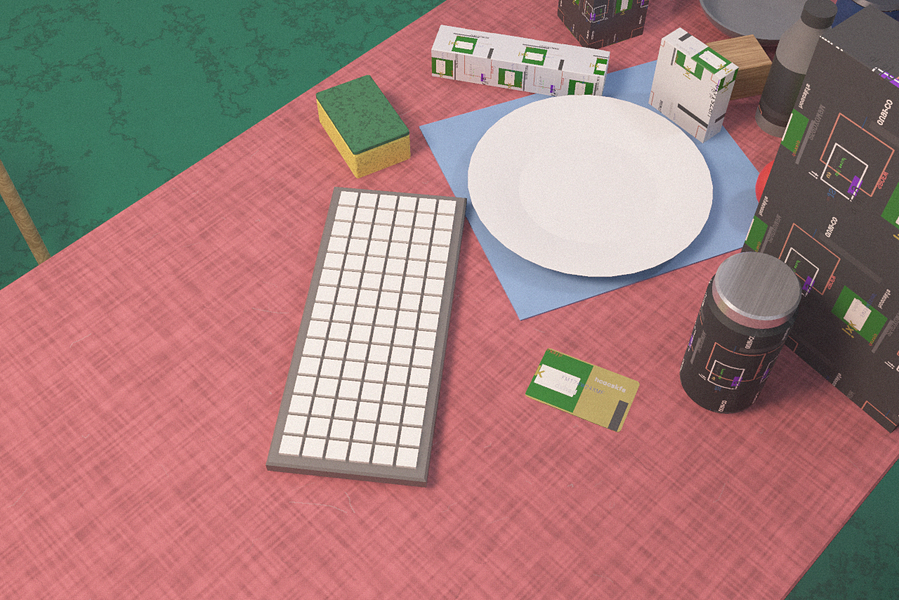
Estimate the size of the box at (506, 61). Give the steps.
Physical span ≈ 18.4 cm
Edges: (431, 50), (605, 77)
Apparent span = √((605 - 431)² + (77 - 50)²) = 176 px
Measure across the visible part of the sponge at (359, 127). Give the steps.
Physical span ≈ 6.9 cm
Edges: (334, 144), (392, 107)
Apparent span = √((392 - 334)² + (144 - 107)²) = 69 px
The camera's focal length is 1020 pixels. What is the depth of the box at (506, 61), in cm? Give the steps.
Distance from the camera = focal length × physical span / apparent span = 1020 × 18.4 / 176 = 106.6 cm
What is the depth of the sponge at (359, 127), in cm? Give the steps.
Distance from the camera = focal length × physical span / apparent span = 1020 × 6.9 / 69 = 102.0 cm
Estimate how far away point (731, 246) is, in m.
0.96
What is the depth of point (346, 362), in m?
0.87
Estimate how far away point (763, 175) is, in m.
0.96
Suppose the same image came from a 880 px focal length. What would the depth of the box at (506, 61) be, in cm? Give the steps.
Distance from the camera = focal length × physical span / apparent span = 880 × 18.4 / 176 = 92.0 cm
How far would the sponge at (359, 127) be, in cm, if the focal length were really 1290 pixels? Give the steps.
Distance from the camera = focal length × physical span / apparent span = 1290 × 6.9 / 69 = 129.0 cm
